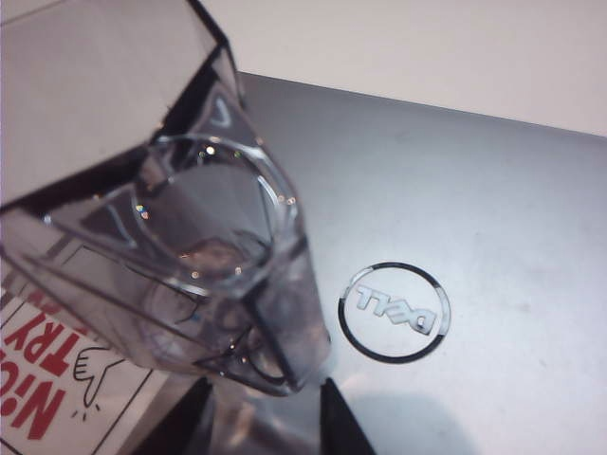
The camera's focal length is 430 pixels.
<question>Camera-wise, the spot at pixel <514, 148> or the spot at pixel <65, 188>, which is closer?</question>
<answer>The spot at pixel <65, 188>.</answer>
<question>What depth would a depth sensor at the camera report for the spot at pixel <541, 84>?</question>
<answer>9.8 in.</answer>
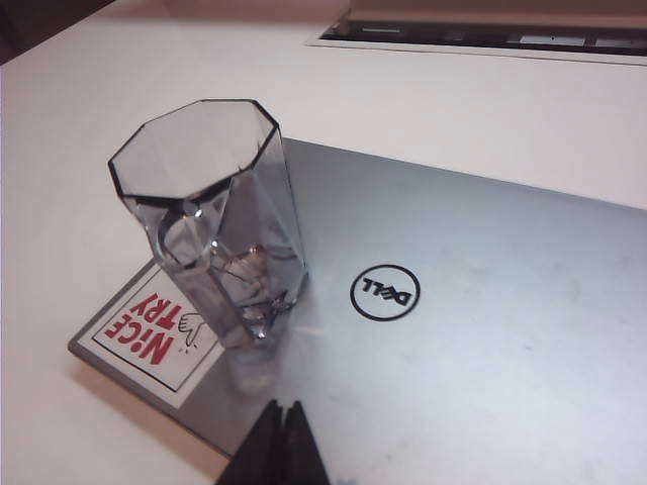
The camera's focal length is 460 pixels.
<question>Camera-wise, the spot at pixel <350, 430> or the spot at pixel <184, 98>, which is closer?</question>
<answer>The spot at pixel <350, 430>.</answer>
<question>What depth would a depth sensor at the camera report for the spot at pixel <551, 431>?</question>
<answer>7.8 in.</answer>
